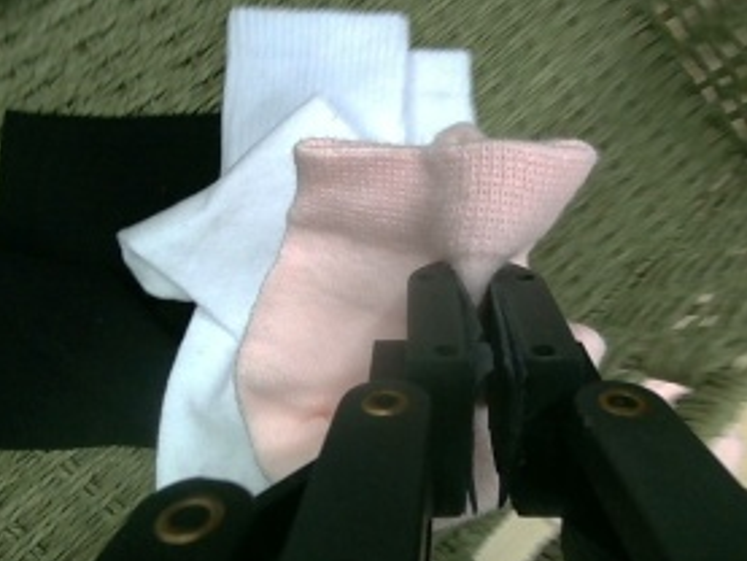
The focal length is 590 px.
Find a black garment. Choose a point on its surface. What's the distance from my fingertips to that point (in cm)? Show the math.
Where the fingertips would meet: pixel (465, 311), depth: about 11.4 cm
Black garment: pixel (12, 343), depth: about 19.0 cm
Ahead = object depth - fingertip depth = 19.0 - 11.4 = 7.6 cm
Right of the fingertips: about -14.2 cm
Down from the fingertips: about 1.6 cm
Total distance = sqrt(ahead^2 + right^2 + down^2) = sqrt(7.6^2 + (-14.2)^2 + 1.6^2) = 16.2 cm
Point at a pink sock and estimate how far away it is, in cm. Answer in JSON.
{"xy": [457, 200], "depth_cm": 10.9}
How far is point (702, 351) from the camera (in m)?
0.177
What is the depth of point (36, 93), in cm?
21.5
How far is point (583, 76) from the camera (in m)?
0.273
